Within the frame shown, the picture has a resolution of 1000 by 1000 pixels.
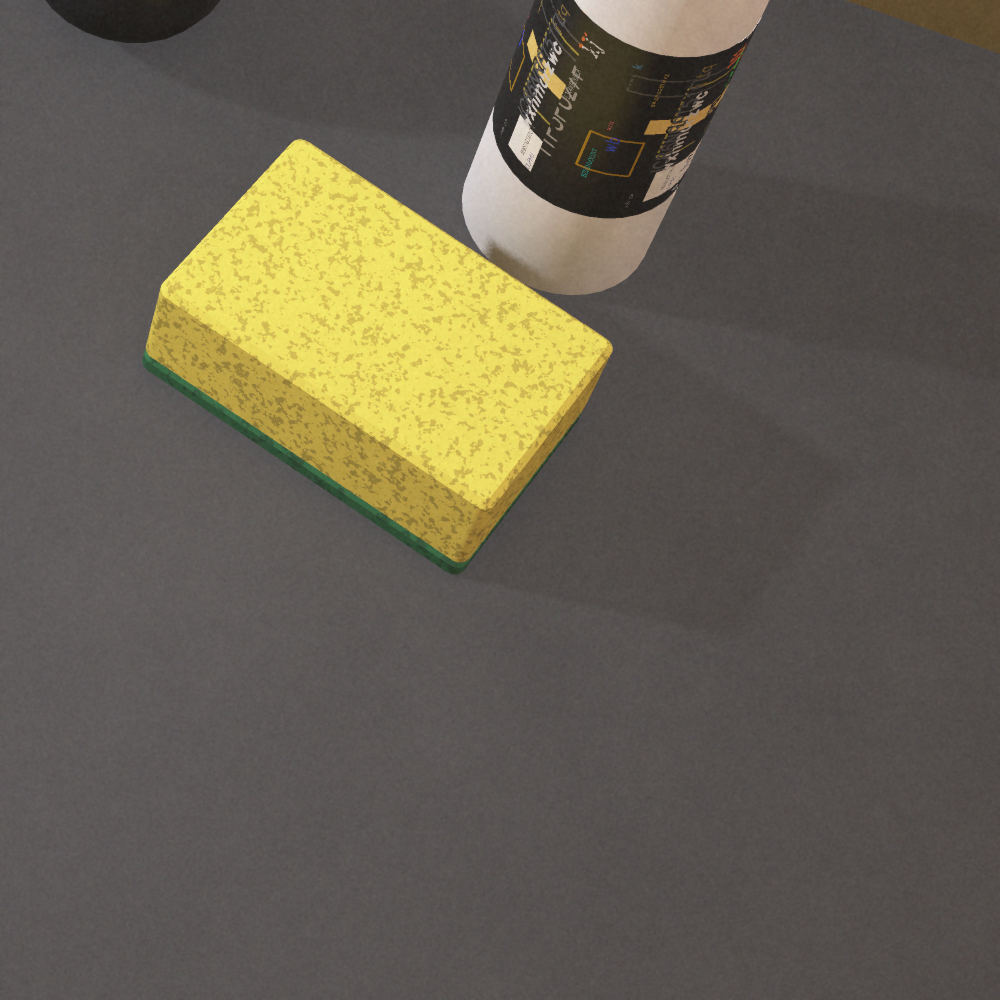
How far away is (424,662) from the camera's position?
81.9 cm

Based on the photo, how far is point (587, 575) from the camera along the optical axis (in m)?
0.846

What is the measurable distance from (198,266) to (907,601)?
9.04 inches

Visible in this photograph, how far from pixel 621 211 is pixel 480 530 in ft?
0.365

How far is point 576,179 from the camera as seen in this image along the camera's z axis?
848 millimetres

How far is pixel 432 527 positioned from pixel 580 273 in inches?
4.25

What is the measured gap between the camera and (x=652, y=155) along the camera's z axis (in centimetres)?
83.9

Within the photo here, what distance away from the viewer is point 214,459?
836mm

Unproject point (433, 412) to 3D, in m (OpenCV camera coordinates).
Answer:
(-0.018, -0.024, 0.813)

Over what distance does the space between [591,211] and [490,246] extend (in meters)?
0.044

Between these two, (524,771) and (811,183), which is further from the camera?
(811,183)

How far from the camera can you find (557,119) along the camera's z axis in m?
0.834

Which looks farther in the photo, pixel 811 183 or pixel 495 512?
pixel 811 183

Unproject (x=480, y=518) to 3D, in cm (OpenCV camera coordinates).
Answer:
(-0.5, 0.5, 80.8)

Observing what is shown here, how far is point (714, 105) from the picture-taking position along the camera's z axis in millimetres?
837

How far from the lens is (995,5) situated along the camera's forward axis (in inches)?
38.30

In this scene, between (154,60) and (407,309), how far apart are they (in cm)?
13.6

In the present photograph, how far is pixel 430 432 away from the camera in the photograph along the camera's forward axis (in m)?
0.810

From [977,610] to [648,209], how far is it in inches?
6.03

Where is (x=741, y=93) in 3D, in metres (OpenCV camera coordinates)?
(0.078, -0.131, 0.954)
